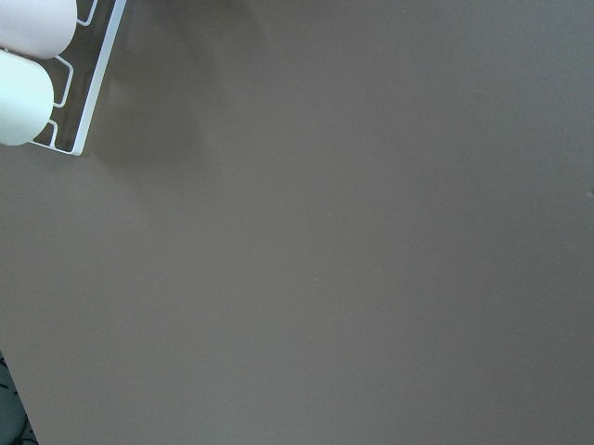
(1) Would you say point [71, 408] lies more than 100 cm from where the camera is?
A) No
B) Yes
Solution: A
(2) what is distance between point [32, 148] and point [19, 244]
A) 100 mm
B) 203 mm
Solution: A
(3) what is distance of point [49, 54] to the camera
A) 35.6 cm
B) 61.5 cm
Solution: A
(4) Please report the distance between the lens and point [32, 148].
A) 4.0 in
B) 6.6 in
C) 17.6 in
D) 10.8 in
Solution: C
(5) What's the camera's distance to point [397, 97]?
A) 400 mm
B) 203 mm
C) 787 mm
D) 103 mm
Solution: A
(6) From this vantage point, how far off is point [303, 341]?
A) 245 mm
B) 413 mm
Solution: B
